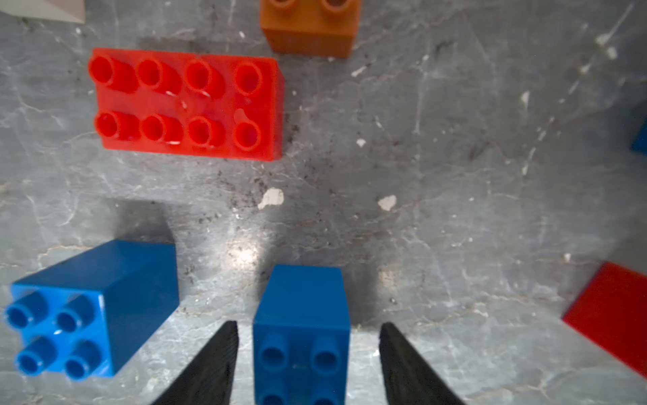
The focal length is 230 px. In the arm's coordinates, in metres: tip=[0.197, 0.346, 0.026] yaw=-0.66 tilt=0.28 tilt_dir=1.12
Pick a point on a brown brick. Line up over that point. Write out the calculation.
Brown brick: pixel (310, 28)
Going straight down, the gripper lands at: (313, 332)
Gap right in the picture: about -0.002 m
Gap up in the picture: about 0.105 m
Picture right, in the arm's axes = (cos(yaw), sin(yaw)) = (cos(-0.66), sin(-0.66)) = (0.790, -0.613)
Picture up, in the arm's axes = (-sin(yaw), cos(yaw)) = (0.613, 0.790)
Move = gap right * picture right + gap up * picture up = -0.002 * (0.790, -0.613) + 0.105 * (0.613, 0.790) = (0.063, 0.084) m
New position = tip + move = (0.197, 0.346) + (0.063, 0.084) = (0.260, 0.430) m
Length of the move = sqrt(0.063^2 + 0.084^2) = 0.105 m
Lined up before the move (within 0.02 m)? 0.105 >= 0.02, so no
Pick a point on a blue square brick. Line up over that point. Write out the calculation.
Blue square brick: pixel (301, 316)
Going straight down, the gripper lands at: (313, 332)
Gap right in the picture: about -0.003 m
Gap up in the picture: about 0.019 m
Picture right, in the arm's axes = (cos(yaw), sin(yaw)) = (cos(-0.66), sin(-0.66)) = (0.790, -0.613)
Picture up, in the arm's axes = (-sin(yaw), cos(yaw)) = (0.613, 0.790)
Move = gap right * picture right + gap up * picture up = -0.003 * (0.790, -0.613) + 0.019 * (0.613, 0.790) = (0.009, 0.017) m
New position = tip + move = (0.197, 0.346) + (0.009, 0.017) = (0.206, 0.363) m
Length of the move = sqrt(0.009^2 + 0.017^2) = 0.019 m
Lined up before the move (within 0.02 m)? 0.019 < 0.02, so yes
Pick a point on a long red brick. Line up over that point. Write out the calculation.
Long red brick: pixel (185, 105)
Going straight down, the gripper lands at: (313, 332)
Gap right in the picture: about -0.046 m
Gap up in the picture: about 0.084 m
Picture right, in the arm's axes = (cos(yaw), sin(yaw)) = (cos(-0.66), sin(-0.66)) = (0.790, -0.613)
Picture up, in the arm's axes = (-sin(yaw), cos(yaw)) = (0.613, 0.790)
Move = gap right * picture right + gap up * picture up = -0.046 * (0.790, -0.613) + 0.084 * (0.613, 0.790) = (0.015, 0.095) m
New position = tip + move = (0.197, 0.346) + (0.015, 0.095) = (0.212, 0.441) m
Length of the move = sqrt(0.015^2 + 0.095^2) = 0.096 m
Lined up before the move (within 0.02 m)? 0.096 >= 0.02, so no
